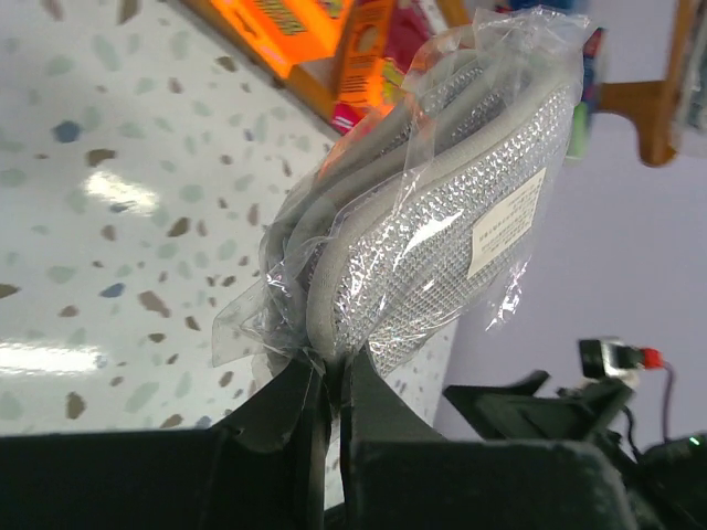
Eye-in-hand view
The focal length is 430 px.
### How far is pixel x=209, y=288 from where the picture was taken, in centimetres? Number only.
35.7

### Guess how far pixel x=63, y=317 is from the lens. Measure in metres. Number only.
0.267

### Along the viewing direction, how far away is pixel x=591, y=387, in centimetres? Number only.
37.7

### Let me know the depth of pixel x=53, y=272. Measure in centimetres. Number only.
25.8

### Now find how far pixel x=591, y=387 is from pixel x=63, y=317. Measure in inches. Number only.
16.2

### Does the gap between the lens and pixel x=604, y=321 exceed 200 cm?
No.

